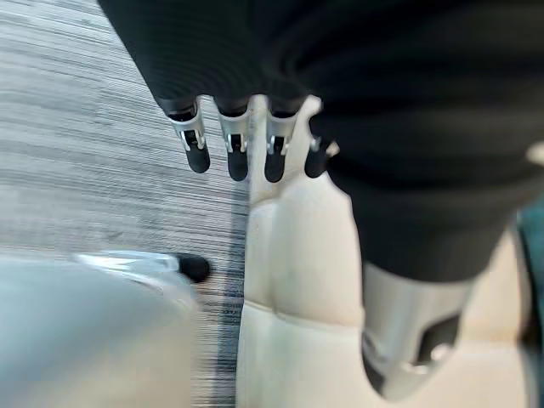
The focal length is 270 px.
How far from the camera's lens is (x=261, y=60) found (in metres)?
0.066

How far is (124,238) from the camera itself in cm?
54.8

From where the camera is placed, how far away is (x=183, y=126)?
5.61 inches

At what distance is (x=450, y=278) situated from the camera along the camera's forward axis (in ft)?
0.202

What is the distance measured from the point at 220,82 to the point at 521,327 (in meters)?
0.396

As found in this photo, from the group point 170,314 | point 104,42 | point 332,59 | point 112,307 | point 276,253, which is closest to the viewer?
point 332,59

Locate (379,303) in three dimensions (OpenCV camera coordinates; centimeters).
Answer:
(2.9, 2.4, 7.6)

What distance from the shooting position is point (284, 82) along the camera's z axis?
7.3cm

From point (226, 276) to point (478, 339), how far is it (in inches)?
17.96

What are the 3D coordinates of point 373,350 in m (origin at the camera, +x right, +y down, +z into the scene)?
(0.031, 0.042, 0.085)

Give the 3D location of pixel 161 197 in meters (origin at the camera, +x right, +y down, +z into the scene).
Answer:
(-0.257, -0.048, 0.585)

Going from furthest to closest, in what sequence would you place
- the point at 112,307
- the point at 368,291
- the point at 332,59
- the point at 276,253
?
1. the point at 276,253
2. the point at 112,307
3. the point at 368,291
4. the point at 332,59

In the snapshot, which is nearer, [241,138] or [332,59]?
[332,59]

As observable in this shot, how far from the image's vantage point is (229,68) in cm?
7.3

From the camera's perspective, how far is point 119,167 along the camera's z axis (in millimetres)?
573

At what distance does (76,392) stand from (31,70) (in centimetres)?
74.3

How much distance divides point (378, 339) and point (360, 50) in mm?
77

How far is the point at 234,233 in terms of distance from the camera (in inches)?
24.30

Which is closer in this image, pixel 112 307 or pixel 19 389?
pixel 19 389

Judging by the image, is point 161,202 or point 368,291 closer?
point 368,291

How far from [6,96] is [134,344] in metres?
0.700

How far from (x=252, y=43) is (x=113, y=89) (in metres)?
0.695

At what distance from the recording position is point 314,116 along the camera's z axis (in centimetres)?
6.7
